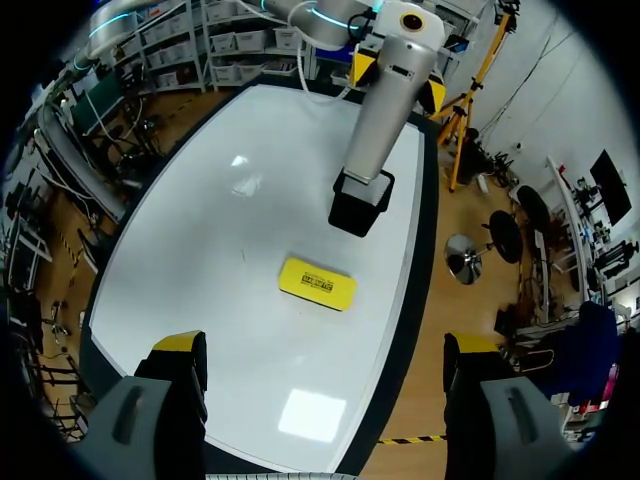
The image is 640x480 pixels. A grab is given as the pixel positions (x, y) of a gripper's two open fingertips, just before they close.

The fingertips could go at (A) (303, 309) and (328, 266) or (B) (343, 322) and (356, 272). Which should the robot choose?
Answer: A

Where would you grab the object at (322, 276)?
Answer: [[308, 308], [323, 266]]

